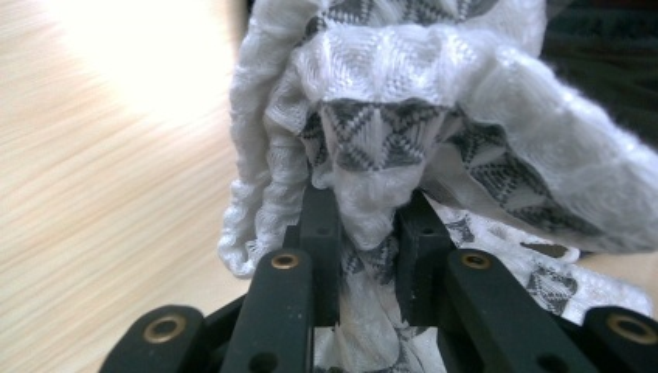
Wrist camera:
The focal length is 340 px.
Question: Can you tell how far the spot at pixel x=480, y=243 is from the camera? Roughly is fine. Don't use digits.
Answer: Eleven centimetres.

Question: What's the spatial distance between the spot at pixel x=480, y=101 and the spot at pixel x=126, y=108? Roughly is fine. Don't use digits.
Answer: Twenty-one centimetres.

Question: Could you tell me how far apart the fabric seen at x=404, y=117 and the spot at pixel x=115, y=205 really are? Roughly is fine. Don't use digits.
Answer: Sixteen centimetres.

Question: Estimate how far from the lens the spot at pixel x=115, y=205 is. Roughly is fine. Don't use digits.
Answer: Seventeen centimetres.

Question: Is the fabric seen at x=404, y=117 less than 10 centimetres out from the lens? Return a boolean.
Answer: True

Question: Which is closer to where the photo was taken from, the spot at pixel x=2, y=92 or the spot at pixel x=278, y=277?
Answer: The spot at pixel x=278, y=277.

